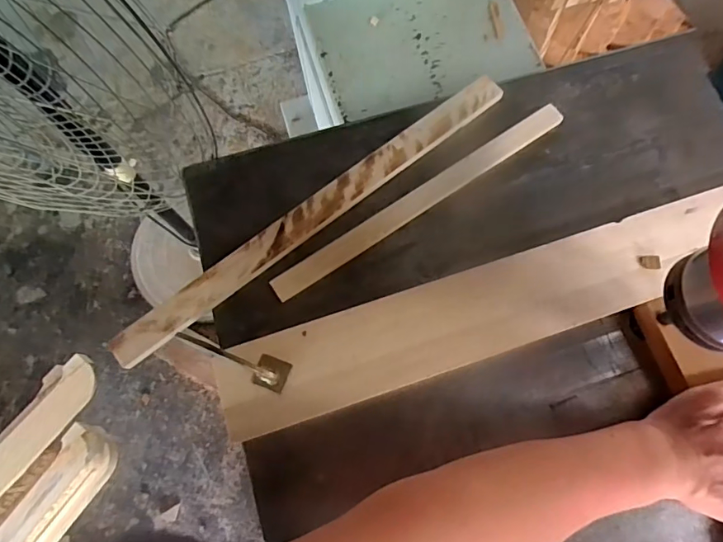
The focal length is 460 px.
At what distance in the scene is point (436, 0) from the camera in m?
0.87

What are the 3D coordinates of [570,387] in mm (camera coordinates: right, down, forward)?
(195, 108, 425)

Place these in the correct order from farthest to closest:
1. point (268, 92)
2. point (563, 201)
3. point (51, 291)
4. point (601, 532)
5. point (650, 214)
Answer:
point (268, 92) > point (51, 291) > point (563, 201) > point (650, 214) > point (601, 532)

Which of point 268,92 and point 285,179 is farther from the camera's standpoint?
point 268,92

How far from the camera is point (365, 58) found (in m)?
0.84

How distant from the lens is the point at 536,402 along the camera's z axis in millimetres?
424

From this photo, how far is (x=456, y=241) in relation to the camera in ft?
1.54

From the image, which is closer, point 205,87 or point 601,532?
point 601,532

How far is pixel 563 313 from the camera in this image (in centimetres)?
42.0

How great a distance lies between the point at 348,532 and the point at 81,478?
1.11 m

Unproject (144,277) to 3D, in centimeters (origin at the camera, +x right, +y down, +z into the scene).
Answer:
(-66.4, 2.1, 143.7)

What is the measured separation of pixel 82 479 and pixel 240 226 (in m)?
0.95

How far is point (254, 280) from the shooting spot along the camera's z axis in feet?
1.50

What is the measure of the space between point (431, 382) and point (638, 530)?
0.22m

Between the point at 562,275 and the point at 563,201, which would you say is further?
the point at 563,201

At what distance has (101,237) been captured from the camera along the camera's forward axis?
148.9cm

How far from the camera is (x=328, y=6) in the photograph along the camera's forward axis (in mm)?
871

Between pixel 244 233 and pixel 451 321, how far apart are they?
231 millimetres

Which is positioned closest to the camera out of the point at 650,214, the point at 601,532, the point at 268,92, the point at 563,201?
the point at 601,532

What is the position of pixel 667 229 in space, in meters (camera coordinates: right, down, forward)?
(0.286, -0.038, 0.428)

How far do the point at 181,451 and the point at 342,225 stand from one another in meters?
1.12

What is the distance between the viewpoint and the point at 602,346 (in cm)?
43.6

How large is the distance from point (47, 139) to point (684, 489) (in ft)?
3.22
